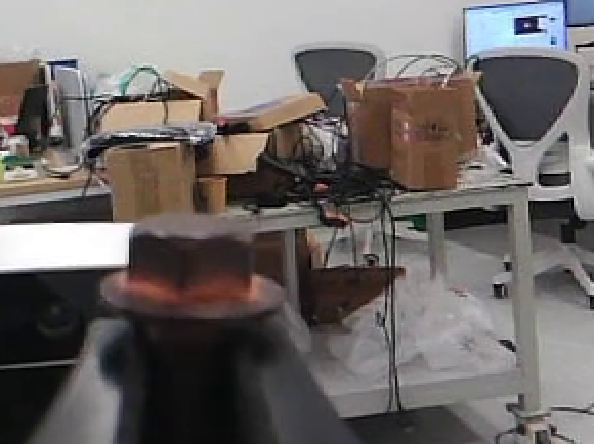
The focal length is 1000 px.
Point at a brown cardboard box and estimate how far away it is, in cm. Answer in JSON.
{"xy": [148, 176], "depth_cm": 213.0}
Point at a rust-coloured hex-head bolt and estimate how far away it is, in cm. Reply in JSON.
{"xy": [189, 262], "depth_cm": 10.6}
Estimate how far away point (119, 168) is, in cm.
215.8
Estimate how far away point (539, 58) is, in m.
3.183
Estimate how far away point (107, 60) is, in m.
3.696
